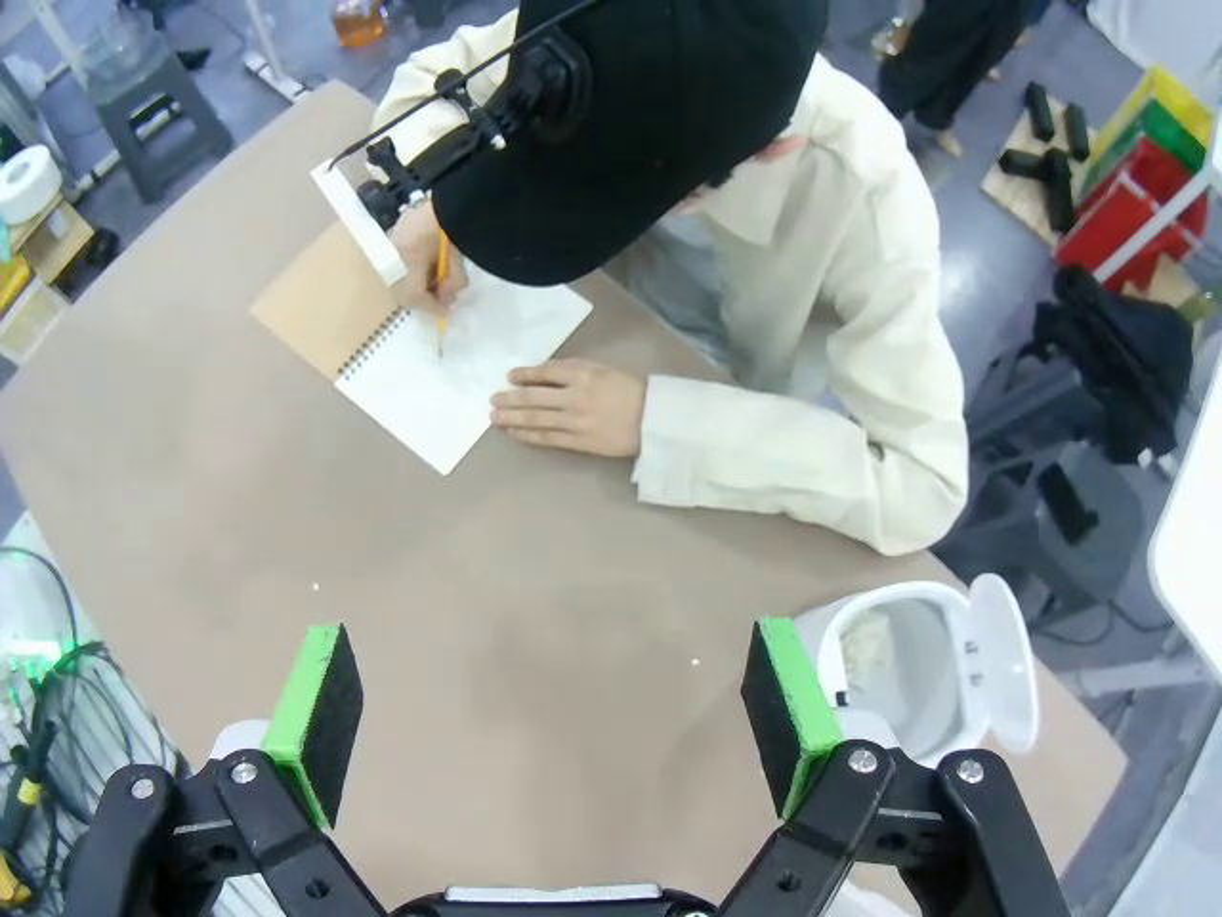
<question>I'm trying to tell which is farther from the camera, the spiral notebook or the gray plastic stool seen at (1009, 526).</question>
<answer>Looks like the gray plastic stool.</answer>
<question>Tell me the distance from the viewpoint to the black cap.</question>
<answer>0.318m from the camera.</answer>
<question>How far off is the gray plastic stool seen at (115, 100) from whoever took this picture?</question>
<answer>Roughly 1.316m.</answer>
